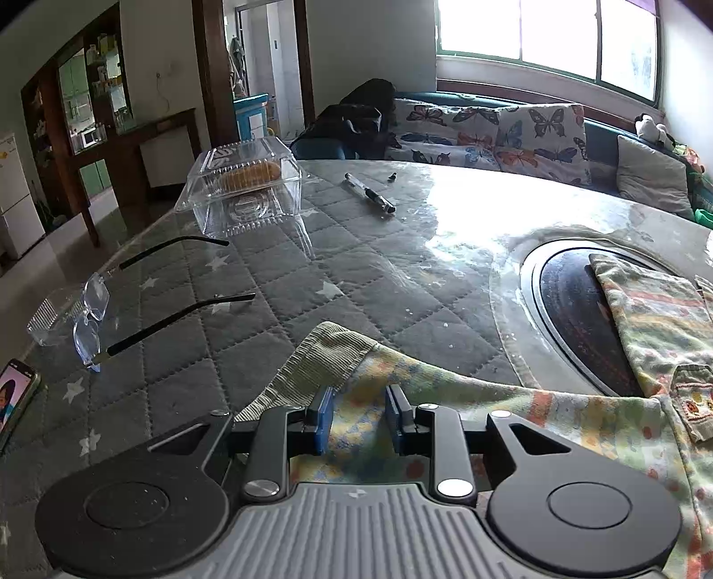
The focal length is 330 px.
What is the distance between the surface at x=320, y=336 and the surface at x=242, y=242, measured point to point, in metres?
0.181 metres
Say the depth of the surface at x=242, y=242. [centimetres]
32.2 centimetres
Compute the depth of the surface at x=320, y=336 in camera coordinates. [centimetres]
19.7 centimetres
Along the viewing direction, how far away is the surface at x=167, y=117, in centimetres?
181.0 centimetres
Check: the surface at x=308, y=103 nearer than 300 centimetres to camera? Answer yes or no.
yes
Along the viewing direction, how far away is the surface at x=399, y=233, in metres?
0.318 metres
